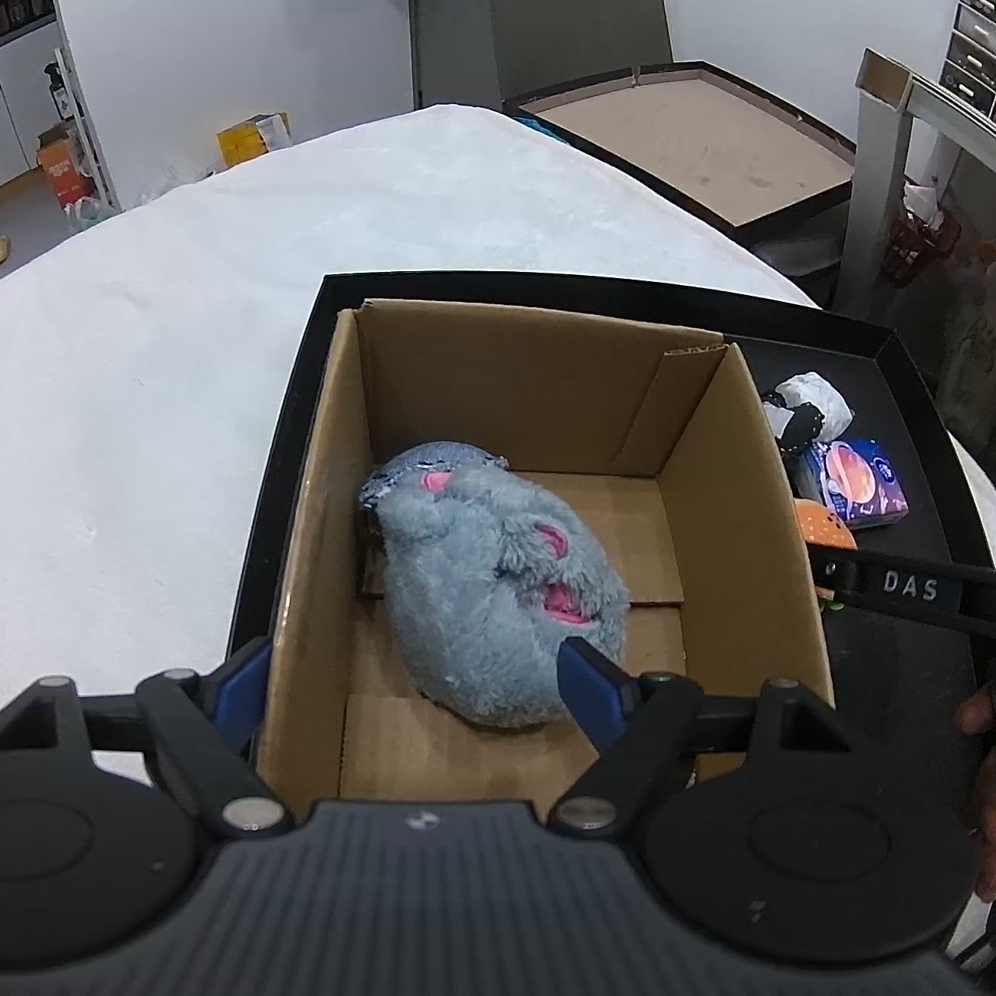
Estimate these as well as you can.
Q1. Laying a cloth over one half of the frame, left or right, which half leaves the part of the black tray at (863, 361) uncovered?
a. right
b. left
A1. b.

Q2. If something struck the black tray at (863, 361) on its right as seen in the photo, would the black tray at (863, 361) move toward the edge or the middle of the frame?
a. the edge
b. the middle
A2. b.

